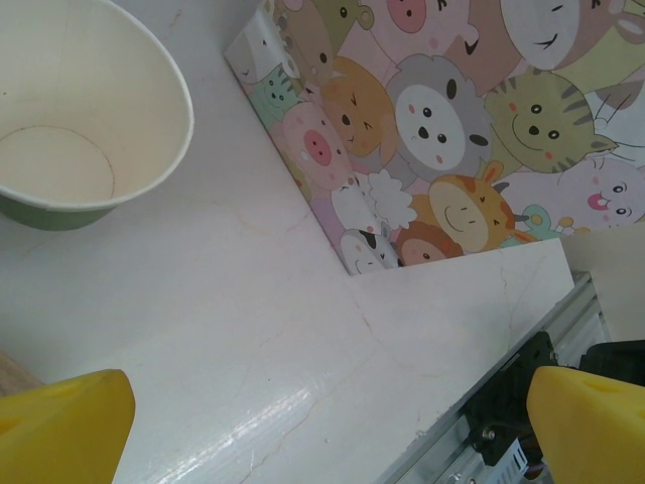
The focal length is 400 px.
Operator: How much more forward travel do the fingers need to be level with the bag @ (x=454, y=121) (m)? Leave out the unit.
Robot: 0.154
Operator: How much more forward travel do the fingers need to be level with the empty cup @ (x=71, y=111) (m)? Leave out the unit.
Robot: 0.155
Operator: How much lateral travel brings the tool tip in line with the bag @ (x=454, y=121) (m)? Leave out the unit. Use signs: + is left.
Robot: -0.069
Operator: how far is the empty cup @ (x=71, y=111) off the gripper centerline, left or right (m)? Leave out the unit. Count left as positive.
Robot: +0.141
